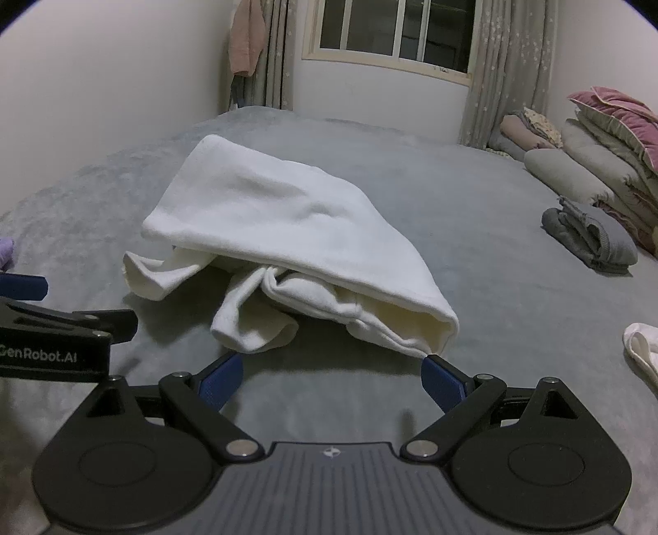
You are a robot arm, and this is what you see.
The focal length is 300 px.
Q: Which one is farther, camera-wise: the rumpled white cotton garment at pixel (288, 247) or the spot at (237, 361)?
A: rumpled white cotton garment at pixel (288, 247)
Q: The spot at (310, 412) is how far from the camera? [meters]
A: 0.173
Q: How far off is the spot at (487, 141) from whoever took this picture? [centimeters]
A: 205.1
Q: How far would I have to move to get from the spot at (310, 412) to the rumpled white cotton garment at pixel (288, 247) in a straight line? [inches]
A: 3.9
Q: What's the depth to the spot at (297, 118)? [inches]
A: 48.5
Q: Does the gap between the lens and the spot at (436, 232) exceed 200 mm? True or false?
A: True.
